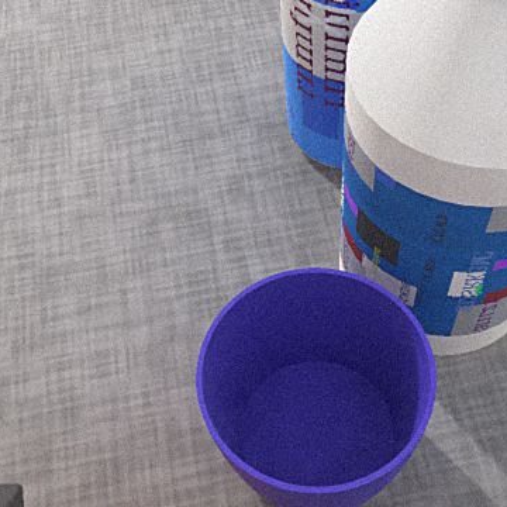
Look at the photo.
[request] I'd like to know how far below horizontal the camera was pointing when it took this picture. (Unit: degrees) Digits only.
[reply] 58
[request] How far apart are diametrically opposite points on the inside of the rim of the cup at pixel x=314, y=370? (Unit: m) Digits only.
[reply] 0.059
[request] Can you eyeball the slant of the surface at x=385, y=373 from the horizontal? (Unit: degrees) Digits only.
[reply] 81
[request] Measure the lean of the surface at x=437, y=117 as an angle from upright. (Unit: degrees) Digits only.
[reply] 36
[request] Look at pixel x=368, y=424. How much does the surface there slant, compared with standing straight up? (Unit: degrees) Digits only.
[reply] 90
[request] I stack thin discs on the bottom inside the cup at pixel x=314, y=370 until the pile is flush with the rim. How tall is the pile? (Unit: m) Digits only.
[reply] 0.050
